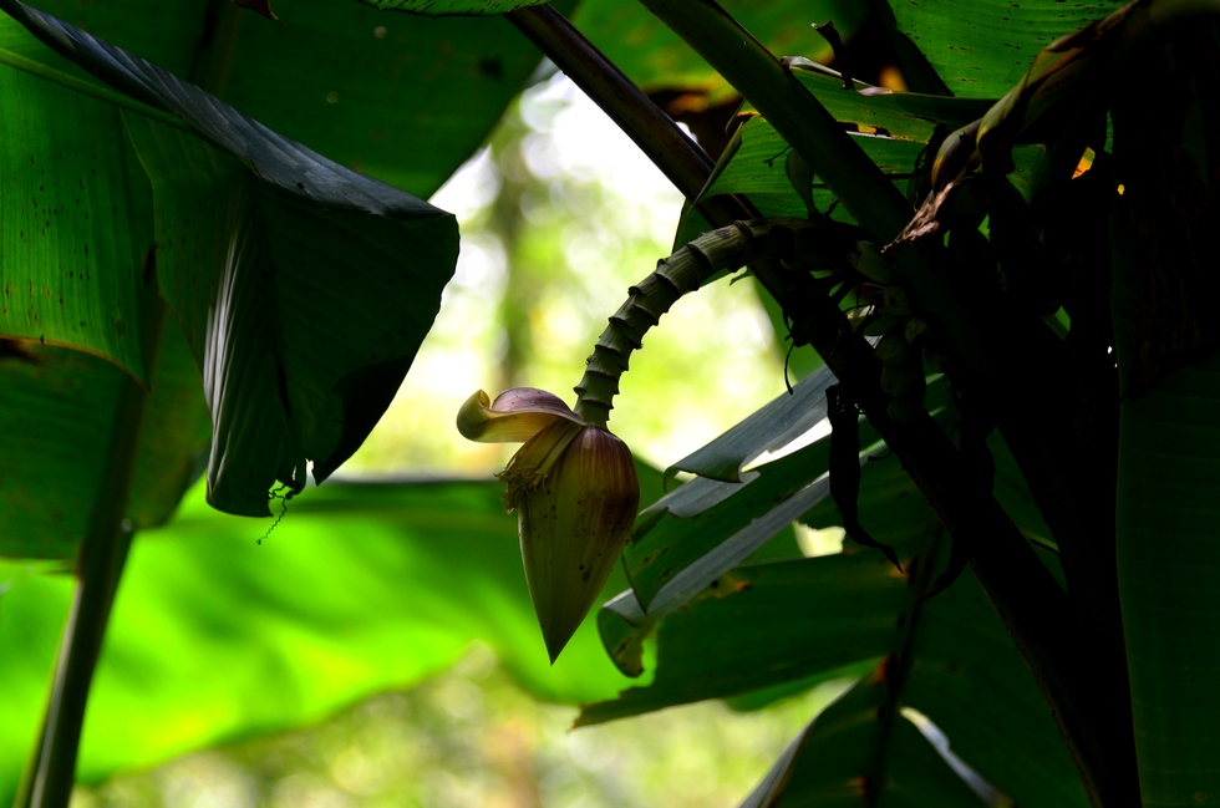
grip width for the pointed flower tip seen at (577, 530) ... 3 inches
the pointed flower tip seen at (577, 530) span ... 7 inches
